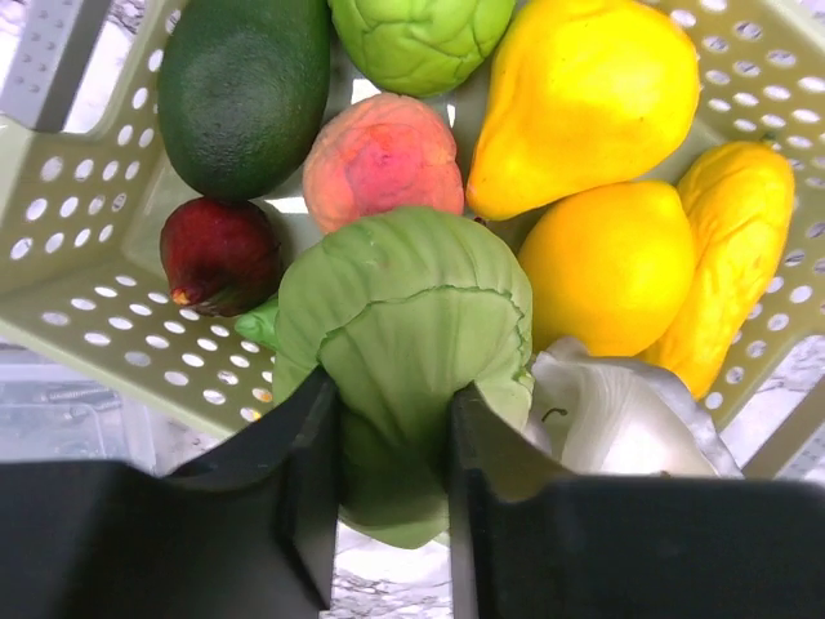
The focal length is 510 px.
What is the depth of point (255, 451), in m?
0.082
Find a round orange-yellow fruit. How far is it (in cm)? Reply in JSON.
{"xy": [609, 261], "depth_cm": 18.2}
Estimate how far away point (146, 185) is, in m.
0.220
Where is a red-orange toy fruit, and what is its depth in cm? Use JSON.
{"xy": [219, 245], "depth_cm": 19.1}
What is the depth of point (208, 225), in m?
0.193
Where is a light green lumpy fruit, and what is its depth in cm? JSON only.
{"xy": [417, 48], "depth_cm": 16.4}
